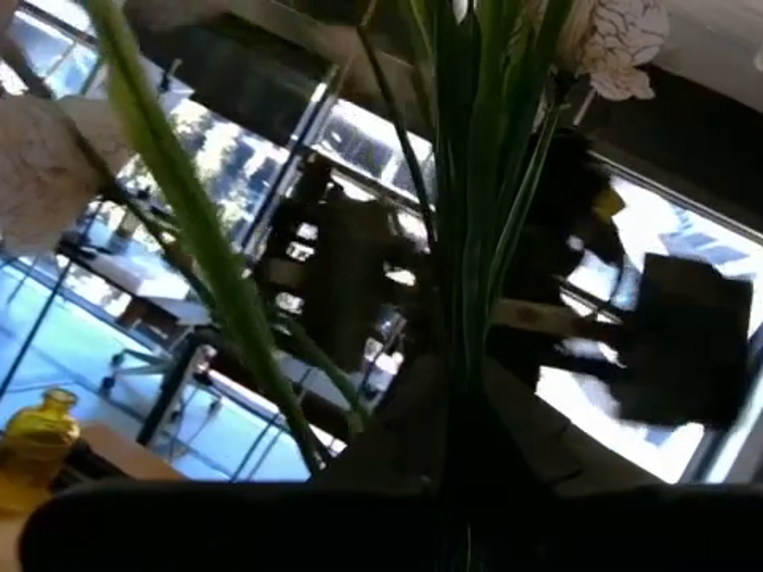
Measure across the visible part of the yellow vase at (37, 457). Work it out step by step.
Real span ≈ 6.5 cm
Endpoints: (1, 439), (60, 469)
Span in pixels = √((60 - 1)² + (469 - 439)²) = 66 px
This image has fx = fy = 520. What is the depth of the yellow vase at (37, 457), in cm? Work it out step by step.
Depth = focal length · real span / span in pixels = 520 · 6.5 / 66 = 51.2 cm
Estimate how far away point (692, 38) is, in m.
2.70
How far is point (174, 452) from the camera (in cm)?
242.5
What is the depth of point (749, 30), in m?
2.47
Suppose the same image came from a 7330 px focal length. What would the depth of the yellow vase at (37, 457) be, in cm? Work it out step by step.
Depth = focal length · real span / span in pixels = 7330 · 6.5 / 66 = 721.9 cm
